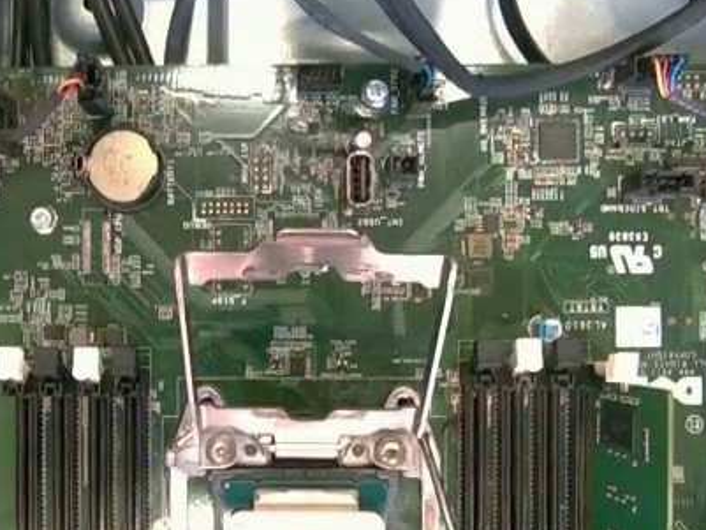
Estimate how far from the lens the lever at x=453, y=529 is. In centimetres, please. Tell me briefly.
Answer:
I'd say 19.4 cm.
i need the depth for pixel x=111, y=34
In centimetres, please. Tell me briefly.
Answer:
Its depth is about 20.6 cm.
What depth does the camera see pixel x=629, y=310 at, in centimetres? Tell me briefly.
Answer:
20.6 cm.
